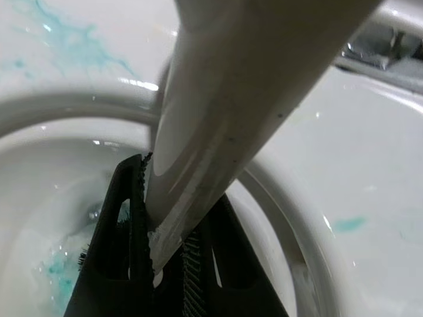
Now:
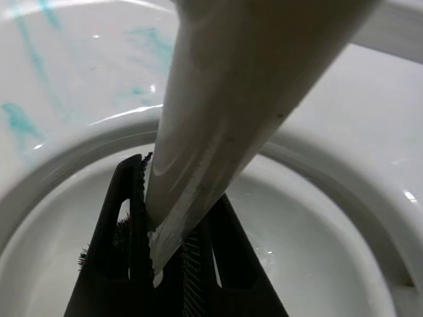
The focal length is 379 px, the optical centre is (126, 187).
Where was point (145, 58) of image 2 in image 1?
[28, 28]
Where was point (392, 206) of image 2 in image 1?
[278, 185]
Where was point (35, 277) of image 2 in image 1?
out of view
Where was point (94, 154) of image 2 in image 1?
out of view
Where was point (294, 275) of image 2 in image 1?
hidden
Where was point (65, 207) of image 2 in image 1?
out of view
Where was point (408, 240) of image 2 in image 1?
[296, 219]
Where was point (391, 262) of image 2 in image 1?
[289, 239]
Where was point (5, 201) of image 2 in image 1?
out of view
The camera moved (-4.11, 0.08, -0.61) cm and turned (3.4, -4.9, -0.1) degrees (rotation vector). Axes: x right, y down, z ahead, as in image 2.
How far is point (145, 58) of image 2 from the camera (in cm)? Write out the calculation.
Match in image 1: (28, 28)
Lens distortion: small
With the camera's turn undone = (28, 28) rotated by (-3.4, 4.9, 0.1) degrees = (64, 56)
Disparity in x = 64 − 145 = -81 px
Pixels from centre = 64 − 126 = -62 px
Depth = (focal length × move right − pixels from centre × move ahead) / disparity = (379 × (-4.11) − (-62) × (-0.61)) / (-81) = (-1557.69 − 37.82) / (-81) = -1595.51 / (-81) = 19.7 cm
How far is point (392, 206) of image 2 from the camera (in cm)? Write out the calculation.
Match in image 1: (278, 185)
Lens distortion: too large to triangulate
Estimated depth ≈ 18.6 cm
